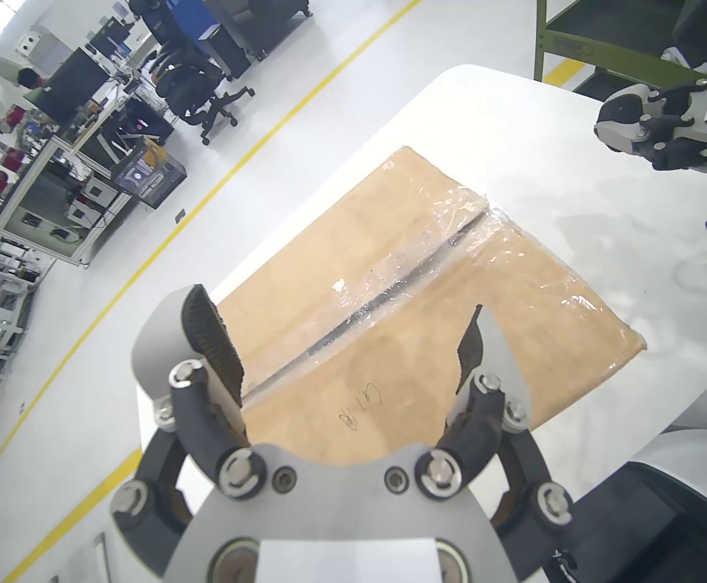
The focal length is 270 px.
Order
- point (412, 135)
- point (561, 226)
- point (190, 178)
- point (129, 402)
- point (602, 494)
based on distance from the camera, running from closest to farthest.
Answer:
point (602, 494), point (561, 226), point (412, 135), point (129, 402), point (190, 178)

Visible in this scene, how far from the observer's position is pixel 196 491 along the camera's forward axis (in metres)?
0.421

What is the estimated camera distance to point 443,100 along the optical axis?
0.482 metres

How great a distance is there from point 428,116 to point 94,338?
2.892 m

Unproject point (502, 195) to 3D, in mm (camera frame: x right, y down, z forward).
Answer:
(225, -141, 368)

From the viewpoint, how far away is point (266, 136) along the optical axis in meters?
2.056

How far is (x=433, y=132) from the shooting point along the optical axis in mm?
465

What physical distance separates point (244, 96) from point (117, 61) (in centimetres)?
247.6

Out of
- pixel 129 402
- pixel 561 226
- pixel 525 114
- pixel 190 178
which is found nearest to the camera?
pixel 561 226

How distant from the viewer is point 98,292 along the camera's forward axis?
2434 mm

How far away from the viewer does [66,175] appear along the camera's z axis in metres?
2.601

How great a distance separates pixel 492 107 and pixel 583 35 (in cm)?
58.1

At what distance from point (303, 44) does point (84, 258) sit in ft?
10.964

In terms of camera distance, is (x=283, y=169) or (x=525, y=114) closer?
(x=525, y=114)

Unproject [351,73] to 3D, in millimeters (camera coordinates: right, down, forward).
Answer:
(46, -1625, 1869)

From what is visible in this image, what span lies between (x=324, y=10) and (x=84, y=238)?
3.563m

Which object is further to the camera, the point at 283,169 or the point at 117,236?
the point at 117,236

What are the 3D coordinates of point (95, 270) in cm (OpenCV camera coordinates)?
(-268.1, -26.5, 270.0)

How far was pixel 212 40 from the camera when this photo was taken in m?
2.555

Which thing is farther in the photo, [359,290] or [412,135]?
[412,135]

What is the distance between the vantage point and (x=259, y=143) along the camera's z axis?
6.777ft

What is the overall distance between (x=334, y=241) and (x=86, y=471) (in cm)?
242.0

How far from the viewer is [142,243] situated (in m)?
2.360
